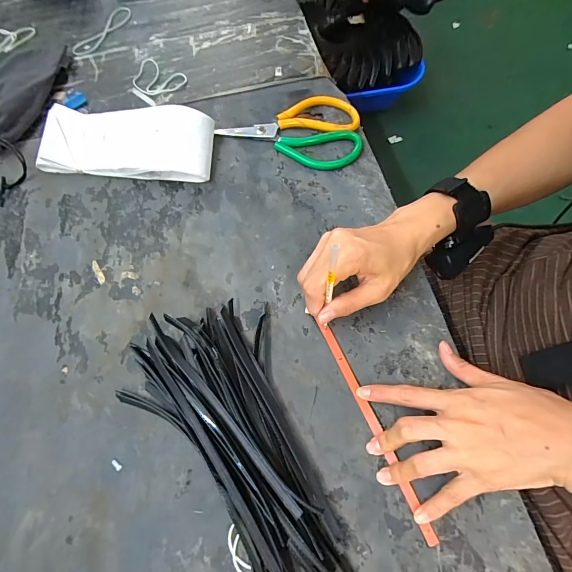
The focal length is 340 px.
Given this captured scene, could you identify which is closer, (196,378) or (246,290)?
(196,378)

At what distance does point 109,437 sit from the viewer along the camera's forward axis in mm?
314

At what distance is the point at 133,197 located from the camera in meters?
0.41

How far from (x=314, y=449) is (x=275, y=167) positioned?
1.026 ft

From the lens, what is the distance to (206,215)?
399 mm

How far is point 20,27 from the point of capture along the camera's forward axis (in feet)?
1.78

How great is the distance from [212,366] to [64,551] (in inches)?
7.32

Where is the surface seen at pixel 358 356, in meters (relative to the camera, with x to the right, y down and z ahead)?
(0.070, 0.068, 0.332)

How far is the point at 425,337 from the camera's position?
0.33m

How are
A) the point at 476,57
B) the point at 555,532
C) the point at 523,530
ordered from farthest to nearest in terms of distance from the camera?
the point at 476,57 → the point at 555,532 → the point at 523,530

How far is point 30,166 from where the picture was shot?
420 millimetres

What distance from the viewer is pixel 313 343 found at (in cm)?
33.9

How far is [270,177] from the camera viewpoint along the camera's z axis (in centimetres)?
41.1

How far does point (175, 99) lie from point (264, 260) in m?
0.26

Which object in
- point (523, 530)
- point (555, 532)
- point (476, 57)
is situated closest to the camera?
point (523, 530)

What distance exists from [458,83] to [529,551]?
1.57 meters

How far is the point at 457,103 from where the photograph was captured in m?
1.35

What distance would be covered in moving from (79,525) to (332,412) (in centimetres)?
23.3

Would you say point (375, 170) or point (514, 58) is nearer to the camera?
point (375, 170)

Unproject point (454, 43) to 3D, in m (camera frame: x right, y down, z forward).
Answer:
(0.680, -0.976, 1.384)

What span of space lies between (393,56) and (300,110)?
100.5 cm

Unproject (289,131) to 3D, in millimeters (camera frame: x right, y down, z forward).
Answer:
(4, -195, 432)

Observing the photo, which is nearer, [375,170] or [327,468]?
[327,468]
